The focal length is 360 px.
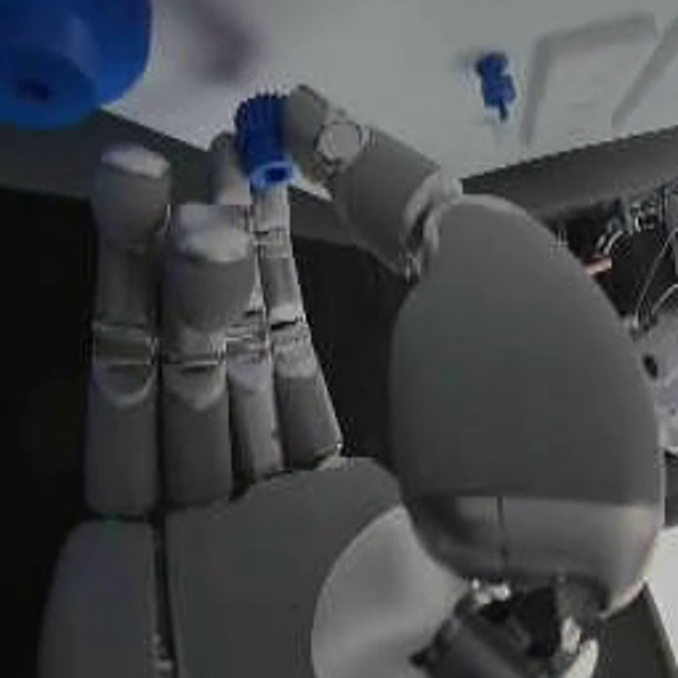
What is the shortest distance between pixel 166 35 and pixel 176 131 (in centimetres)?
5.8

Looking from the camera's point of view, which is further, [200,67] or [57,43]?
[200,67]

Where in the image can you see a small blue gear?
[261,128]

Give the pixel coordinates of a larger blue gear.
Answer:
[41, 11]

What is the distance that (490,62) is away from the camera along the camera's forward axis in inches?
4.54

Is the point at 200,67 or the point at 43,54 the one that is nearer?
the point at 43,54

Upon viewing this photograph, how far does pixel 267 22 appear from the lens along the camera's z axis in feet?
0.291

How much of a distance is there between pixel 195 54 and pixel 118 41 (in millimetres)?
39

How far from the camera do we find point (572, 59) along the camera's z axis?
4.13 inches

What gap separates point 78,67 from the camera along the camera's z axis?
0.189 feet

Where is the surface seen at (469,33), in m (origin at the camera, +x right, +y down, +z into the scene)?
(0.047, -0.086, 0.103)

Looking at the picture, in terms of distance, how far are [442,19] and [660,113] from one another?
0.202 metres

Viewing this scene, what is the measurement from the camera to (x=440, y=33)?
102 mm

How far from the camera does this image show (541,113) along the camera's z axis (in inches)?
6.13

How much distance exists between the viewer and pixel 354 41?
10.4cm

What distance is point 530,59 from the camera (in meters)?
0.119

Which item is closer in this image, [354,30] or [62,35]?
[62,35]

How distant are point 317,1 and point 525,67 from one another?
0.100m

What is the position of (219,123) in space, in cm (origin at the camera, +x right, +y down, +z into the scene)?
(-5.4, -7.5, 14.1)
